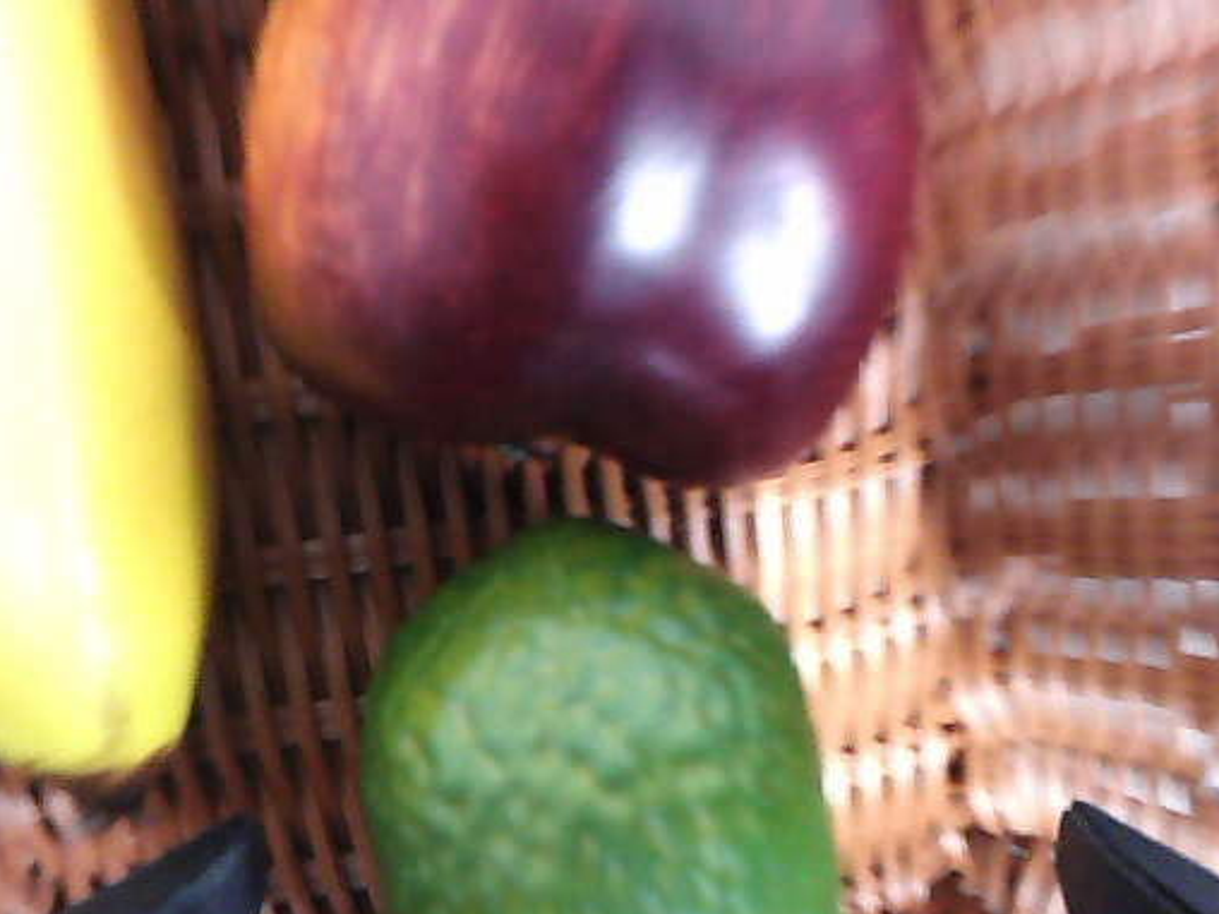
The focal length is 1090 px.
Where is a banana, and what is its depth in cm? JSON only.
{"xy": [25, 382], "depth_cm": 10.0}
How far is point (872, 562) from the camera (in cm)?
15.8
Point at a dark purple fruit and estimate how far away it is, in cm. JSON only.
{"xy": [598, 217], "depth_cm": 8.9}
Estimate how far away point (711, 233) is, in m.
0.09
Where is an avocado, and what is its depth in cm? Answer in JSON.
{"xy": [598, 840], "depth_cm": 9.9}
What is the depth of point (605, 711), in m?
0.10
